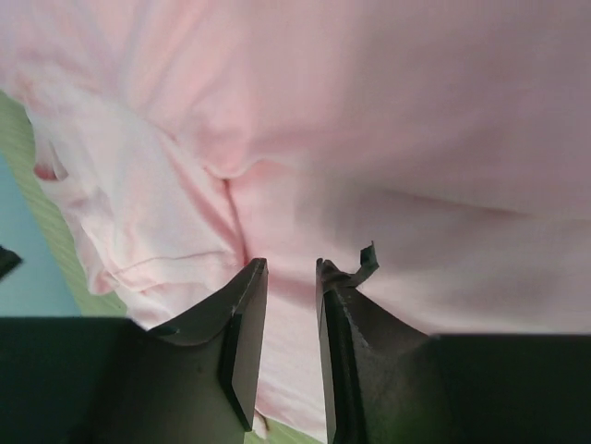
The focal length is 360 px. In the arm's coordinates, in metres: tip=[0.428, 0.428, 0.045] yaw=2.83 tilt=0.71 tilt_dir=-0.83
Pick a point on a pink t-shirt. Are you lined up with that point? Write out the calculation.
Pink t-shirt: at (214, 134)
Where the gripper would land if it went straight down: (316, 244)
Offset right in the image ≈ -0.052 m
Offset up in the image ≈ 0.042 m
Image right, in the arm's axes = (cos(yaw), sin(yaw)) = (cos(2.83), sin(2.83)) = (-0.952, 0.307)
Image up, in the arm's axes = (-sin(yaw), cos(yaw)) = (-0.307, -0.952)
Move = offset right × image right + offset up × image up = -0.052 × (-0.952, 0.307) + 0.042 × (-0.307, -0.952) = (0.037, -0.056) m
Goal = tip + move = (0.428, 0.428) + (0.037, -0.056) = (0.465, 0.372) m
Distance to move = √(0.037² + (-0.056)²) = 0.067 m
Lined up (within 0.02 m)? 0.067 ≥ 0.02, so no
